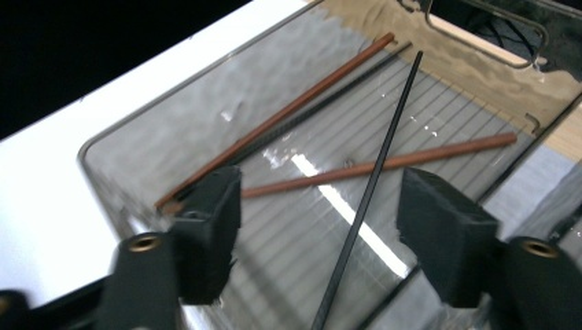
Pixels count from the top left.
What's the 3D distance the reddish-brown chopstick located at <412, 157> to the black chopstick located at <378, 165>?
2.9 centimeters
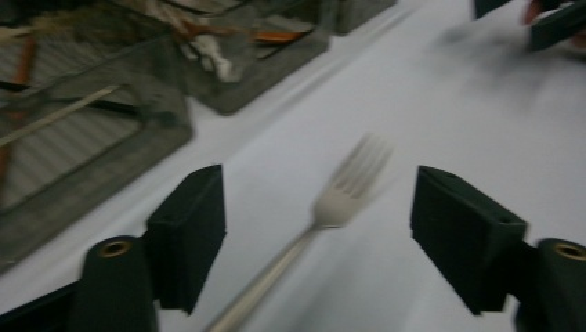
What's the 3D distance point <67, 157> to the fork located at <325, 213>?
17.1 centimeters
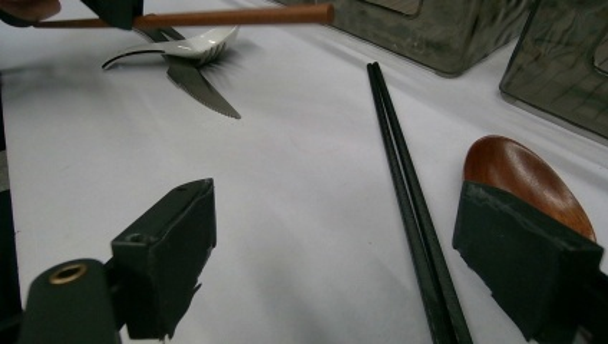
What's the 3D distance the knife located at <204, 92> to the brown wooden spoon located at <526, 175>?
20.6 centimeters
